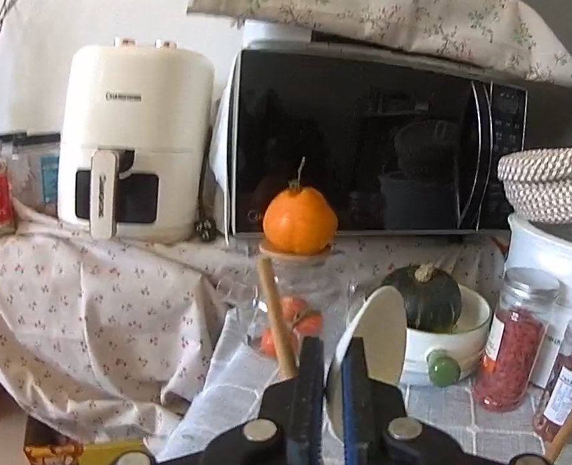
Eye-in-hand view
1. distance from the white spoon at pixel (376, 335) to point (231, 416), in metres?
Somewhere around 0.270 m.
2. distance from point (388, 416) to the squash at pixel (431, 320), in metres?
Somewhere around 0.342 m.
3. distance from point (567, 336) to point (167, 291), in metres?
Somewhere around 0.463 m.
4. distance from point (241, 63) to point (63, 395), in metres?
Somewhere around 0.527 m.
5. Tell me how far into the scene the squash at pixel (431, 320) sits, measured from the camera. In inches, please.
15.7 in or so.
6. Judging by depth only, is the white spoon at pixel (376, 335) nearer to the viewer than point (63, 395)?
Yes
